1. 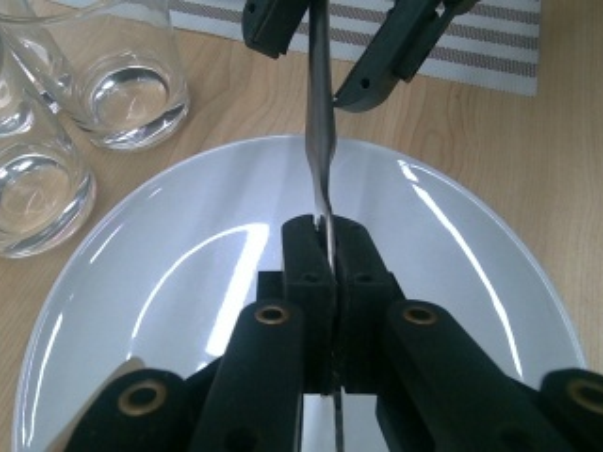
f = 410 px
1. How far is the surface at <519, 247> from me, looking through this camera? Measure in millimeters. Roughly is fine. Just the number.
165
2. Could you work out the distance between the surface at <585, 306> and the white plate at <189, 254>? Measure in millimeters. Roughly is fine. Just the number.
172
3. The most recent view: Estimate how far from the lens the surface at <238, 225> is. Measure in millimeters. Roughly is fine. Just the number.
186
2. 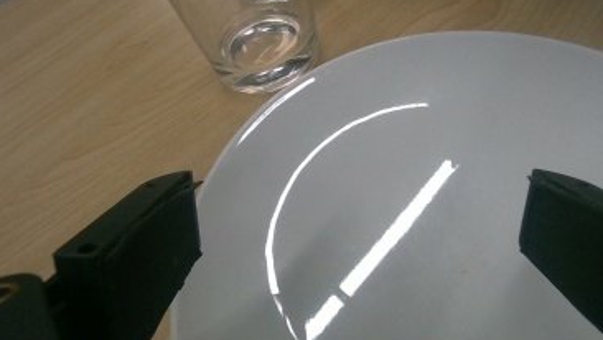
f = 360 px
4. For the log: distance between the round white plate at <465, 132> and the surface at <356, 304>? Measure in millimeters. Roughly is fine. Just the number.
86
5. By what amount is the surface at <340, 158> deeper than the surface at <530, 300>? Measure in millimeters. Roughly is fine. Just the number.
42
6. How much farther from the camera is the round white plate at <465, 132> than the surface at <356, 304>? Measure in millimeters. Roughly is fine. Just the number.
25
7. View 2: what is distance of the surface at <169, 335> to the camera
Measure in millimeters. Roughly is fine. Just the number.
142
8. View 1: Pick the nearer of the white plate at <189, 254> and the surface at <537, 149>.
white plate at <189, 254>
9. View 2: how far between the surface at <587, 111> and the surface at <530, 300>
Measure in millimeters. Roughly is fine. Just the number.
81
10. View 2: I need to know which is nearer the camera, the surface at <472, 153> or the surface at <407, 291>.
surface at <407, 291>
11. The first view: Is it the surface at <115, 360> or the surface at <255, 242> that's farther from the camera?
surface at <255, 242>
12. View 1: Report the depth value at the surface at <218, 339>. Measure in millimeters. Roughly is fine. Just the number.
165
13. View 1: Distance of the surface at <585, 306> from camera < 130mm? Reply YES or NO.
NO
